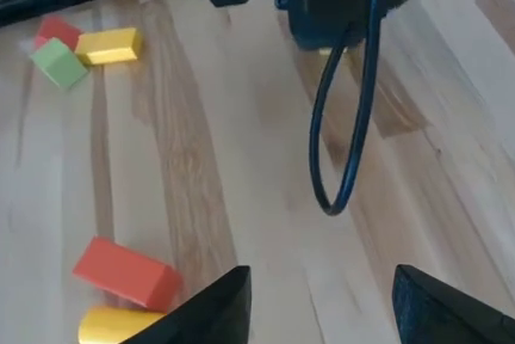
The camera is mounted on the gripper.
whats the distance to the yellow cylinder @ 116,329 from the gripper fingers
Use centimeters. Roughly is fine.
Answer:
18 cm.
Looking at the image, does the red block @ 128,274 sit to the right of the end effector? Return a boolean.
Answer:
False
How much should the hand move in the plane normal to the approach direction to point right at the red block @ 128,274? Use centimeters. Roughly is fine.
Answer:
Left 12 cm, then down 7 cm.
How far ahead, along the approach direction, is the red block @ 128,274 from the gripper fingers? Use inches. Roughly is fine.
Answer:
5 in.
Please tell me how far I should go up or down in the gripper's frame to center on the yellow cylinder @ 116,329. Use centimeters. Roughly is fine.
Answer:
Down 9 cm.
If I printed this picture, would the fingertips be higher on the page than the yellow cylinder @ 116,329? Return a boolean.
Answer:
True.
